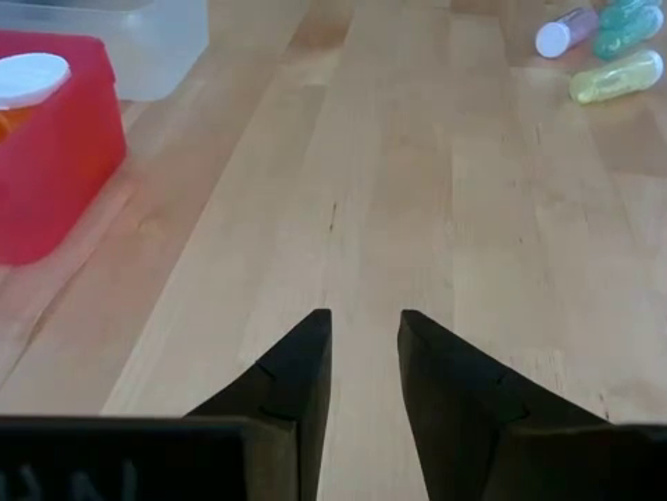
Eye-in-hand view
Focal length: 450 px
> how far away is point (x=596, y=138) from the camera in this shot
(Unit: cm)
29.0
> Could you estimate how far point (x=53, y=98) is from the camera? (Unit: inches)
8.1
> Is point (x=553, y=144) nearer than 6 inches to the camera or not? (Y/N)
N
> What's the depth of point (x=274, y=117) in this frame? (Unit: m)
0.306
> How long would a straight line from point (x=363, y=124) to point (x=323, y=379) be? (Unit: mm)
245
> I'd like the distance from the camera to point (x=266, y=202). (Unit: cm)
25.0
